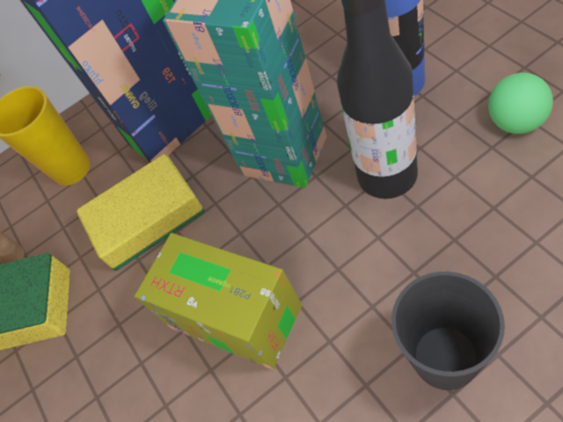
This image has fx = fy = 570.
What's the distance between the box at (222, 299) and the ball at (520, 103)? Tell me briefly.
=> Just about 31.8 centimeters.
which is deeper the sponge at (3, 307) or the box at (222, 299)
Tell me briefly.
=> the sponge
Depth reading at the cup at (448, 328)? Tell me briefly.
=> Somewhere near 47.4 centimeters.
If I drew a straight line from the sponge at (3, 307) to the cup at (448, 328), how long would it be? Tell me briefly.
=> Estimated: 40.8 centimeters.
